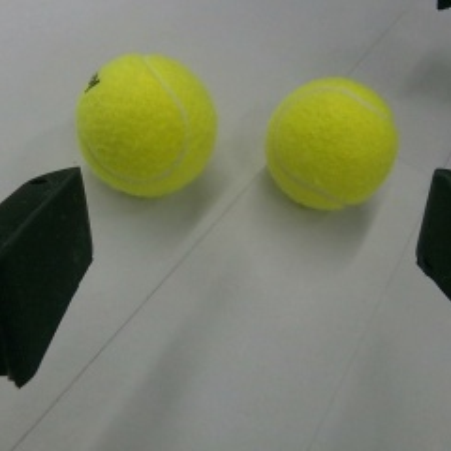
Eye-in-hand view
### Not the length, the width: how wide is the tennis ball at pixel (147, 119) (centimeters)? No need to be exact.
6 cm or so.

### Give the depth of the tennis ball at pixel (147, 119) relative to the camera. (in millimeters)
167 mm or so.

